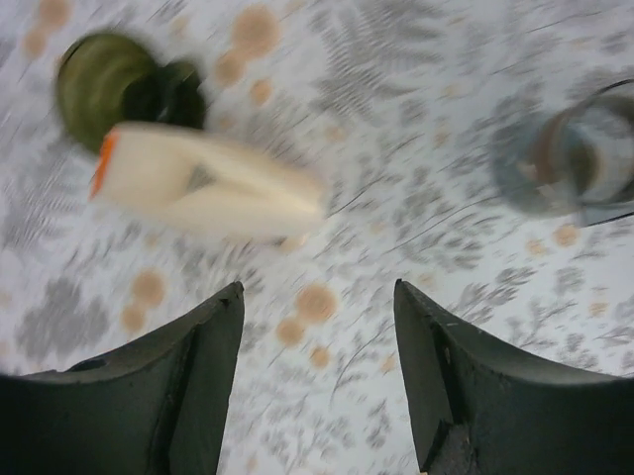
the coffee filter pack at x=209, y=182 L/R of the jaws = left
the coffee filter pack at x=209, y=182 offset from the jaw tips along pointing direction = 13.5 centimeters
